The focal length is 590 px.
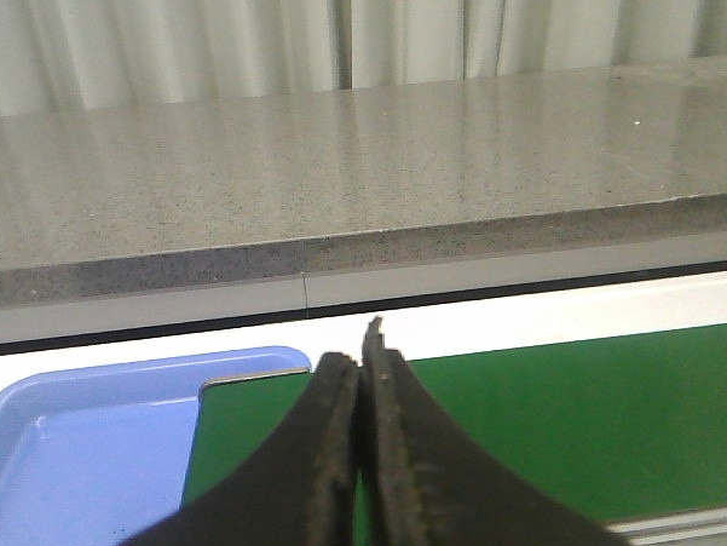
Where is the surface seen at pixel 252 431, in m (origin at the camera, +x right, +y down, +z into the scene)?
(-0.073, 0.104, 0.394)

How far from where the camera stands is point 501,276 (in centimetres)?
62.2

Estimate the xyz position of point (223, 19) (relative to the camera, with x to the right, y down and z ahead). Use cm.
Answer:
(-24.9, -44.8, 104.3)

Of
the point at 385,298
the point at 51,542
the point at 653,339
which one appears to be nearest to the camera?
the point at 51,542

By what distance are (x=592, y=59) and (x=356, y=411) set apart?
48.31 inches

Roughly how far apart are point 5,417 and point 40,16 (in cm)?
83.3

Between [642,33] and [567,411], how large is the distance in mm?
1061

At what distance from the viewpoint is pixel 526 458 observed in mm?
358

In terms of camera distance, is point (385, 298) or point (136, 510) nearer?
point (136, 510)

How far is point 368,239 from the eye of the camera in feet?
1.900

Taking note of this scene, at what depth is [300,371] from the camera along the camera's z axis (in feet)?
1.432

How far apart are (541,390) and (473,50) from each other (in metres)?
0.873

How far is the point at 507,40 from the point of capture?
3.642 ft

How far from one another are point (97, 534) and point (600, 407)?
13.55 inches

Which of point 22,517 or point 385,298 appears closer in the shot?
point 22,517

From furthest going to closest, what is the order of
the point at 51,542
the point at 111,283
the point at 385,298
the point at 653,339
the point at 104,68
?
the point at 104,68
the point at 385,298
the point at 111,283
the point at 653,339
the point at 51,542

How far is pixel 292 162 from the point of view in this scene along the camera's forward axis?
2.527 ft

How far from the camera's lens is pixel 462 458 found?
0.078 metres

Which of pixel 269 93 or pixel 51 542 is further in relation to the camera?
pixel 269 93

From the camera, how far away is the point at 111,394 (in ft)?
1.682

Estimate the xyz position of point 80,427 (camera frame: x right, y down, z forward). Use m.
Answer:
(-0.235, 0.128, 0.500)

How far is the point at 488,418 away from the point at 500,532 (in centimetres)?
33.7

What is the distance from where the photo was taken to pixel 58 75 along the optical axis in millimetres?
1085
